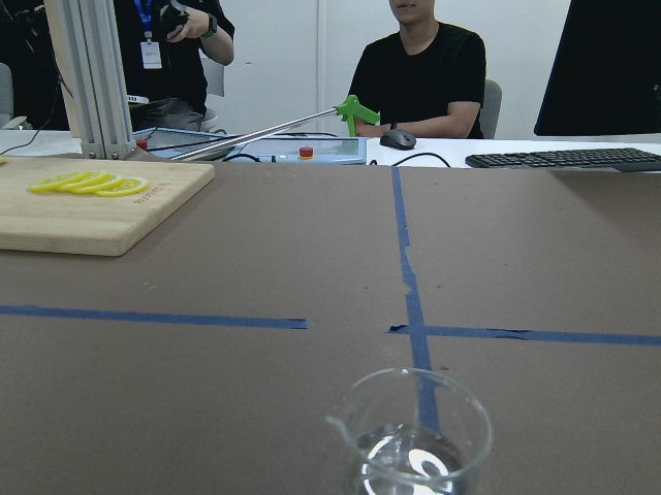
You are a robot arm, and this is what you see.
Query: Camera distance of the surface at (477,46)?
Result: It's roughly 59.8 inches from the lens.
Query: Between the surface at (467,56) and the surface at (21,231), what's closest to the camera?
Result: The nearer one is the surface at (21,231).
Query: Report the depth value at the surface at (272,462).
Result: The depth is 8.4 inches.
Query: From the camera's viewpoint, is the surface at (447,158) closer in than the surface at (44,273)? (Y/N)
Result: N
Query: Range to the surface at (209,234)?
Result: Approximately 17.5 inches.
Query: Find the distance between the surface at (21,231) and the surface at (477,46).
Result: Around 57.8 inches.
